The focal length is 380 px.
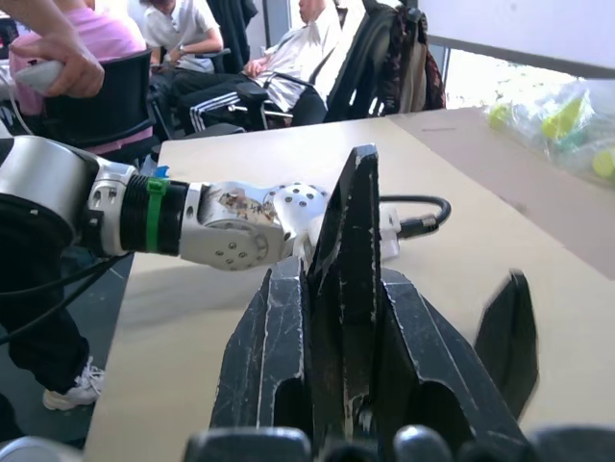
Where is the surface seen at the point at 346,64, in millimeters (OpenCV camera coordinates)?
(102, -433, 983)

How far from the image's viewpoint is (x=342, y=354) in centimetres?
7.3

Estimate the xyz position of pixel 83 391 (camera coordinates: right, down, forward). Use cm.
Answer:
(-57.2, 40.9, 95.1)

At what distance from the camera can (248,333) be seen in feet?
0.21

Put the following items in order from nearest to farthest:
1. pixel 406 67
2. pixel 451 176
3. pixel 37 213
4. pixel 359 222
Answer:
pixel 359 222, pixel 37 213, pixel 451 176, pixel 406 67

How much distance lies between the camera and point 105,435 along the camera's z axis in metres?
0.21

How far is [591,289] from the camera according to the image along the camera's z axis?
0.28 metres

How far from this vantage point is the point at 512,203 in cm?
39.7

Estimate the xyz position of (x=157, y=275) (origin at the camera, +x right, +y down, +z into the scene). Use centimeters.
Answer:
(-13.3, 4.0, 33.3)

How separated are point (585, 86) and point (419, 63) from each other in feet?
1.50

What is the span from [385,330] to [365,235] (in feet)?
0.06

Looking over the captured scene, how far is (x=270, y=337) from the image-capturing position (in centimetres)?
6.3

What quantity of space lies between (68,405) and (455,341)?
1173mm

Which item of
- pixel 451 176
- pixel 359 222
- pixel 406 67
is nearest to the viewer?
pixel 359 222

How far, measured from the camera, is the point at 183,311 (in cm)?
29.7

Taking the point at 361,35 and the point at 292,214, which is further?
the point at 361,35

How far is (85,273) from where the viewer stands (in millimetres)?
295

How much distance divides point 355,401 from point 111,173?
243mm

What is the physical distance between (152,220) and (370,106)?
0.87m

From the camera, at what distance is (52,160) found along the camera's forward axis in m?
0.23

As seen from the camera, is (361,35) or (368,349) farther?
(361,35)

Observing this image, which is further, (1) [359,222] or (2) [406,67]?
(2) [406,67]

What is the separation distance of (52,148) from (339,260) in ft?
0.81
